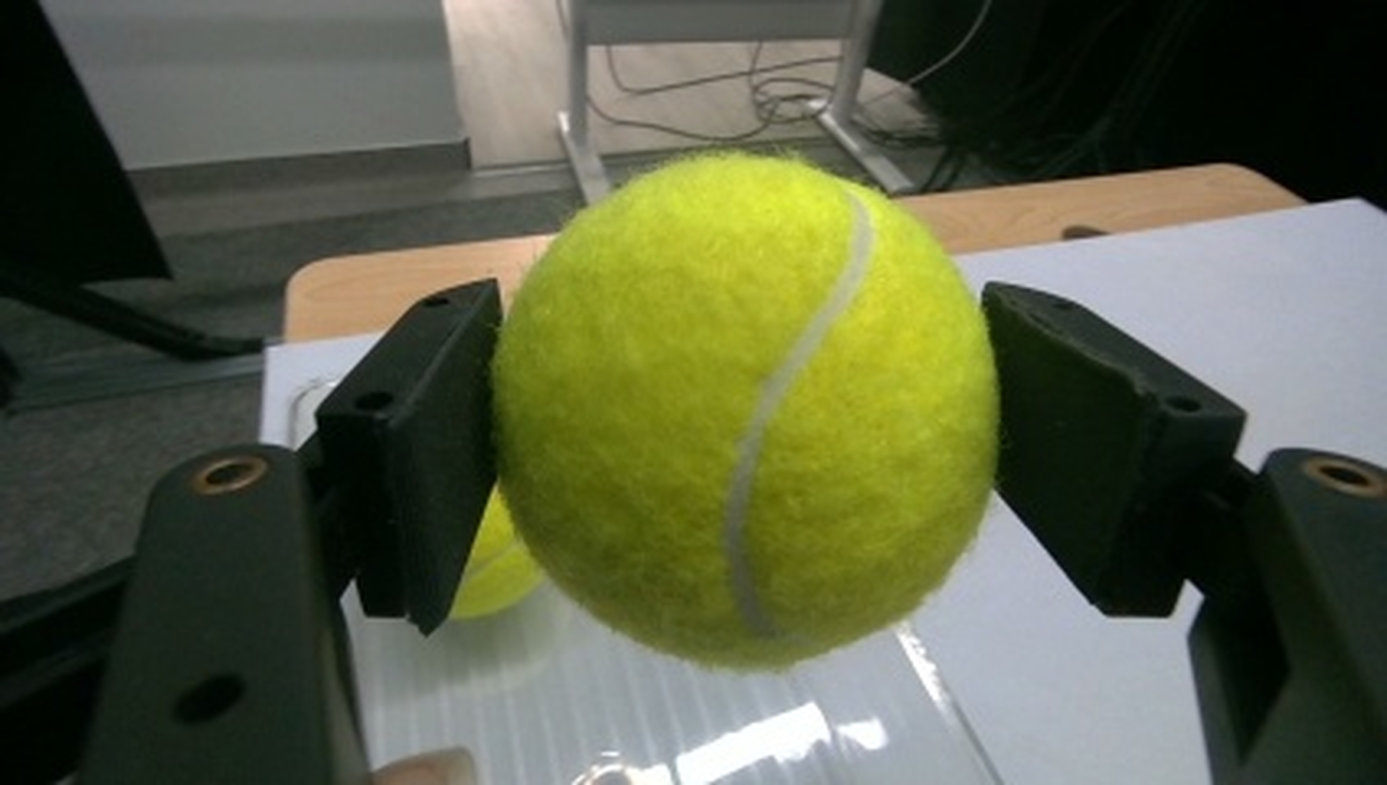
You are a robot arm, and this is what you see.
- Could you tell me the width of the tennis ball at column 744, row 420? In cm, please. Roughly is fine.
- About 7 cm
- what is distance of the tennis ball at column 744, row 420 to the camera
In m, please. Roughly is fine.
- About 0.08 m
